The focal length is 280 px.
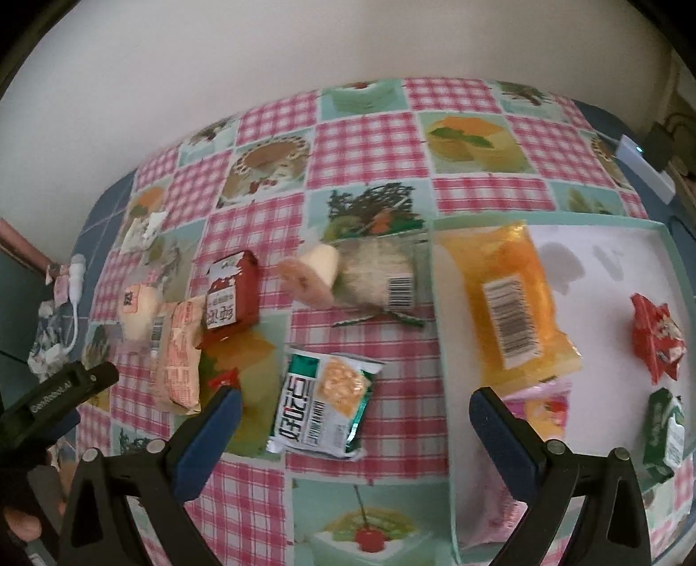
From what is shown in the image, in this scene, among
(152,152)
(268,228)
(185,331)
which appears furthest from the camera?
(152,152)

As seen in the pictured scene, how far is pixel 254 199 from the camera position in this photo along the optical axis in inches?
11.09

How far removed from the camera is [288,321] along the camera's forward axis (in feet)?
0.687

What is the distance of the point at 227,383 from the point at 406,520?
0.544 ft

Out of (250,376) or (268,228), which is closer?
(250,376)

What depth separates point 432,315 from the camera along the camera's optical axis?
186mm

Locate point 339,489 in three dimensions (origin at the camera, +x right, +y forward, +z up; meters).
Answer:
(-0.007, 0.146, -0.137)

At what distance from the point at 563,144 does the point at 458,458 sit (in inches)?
14.52

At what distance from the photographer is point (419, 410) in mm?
161

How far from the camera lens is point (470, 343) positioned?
5.93 inches

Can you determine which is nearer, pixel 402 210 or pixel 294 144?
pixel 402 210

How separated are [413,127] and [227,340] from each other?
300 mm

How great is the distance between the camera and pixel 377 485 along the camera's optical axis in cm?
14.3

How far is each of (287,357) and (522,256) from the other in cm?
17.7

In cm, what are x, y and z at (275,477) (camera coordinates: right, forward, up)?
(-5.4, 15.7, -13.9)

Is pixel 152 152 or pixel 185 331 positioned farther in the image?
pixel 152 152

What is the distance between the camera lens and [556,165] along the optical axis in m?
0.224

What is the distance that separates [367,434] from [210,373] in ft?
0.458

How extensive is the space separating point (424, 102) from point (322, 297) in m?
0.293

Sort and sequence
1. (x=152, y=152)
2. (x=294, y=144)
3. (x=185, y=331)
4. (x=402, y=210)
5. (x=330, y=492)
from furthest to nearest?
1. (x=152, y=152)
2. (x=294, y=144)
3. (x=402, y=210)
4. (x=185, y=331)
5. (x=330, y=492)

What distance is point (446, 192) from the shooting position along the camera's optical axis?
0.764ft

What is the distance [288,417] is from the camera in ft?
0.497

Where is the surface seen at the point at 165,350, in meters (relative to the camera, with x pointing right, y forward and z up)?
(-0.146, 0.179, -0.050)
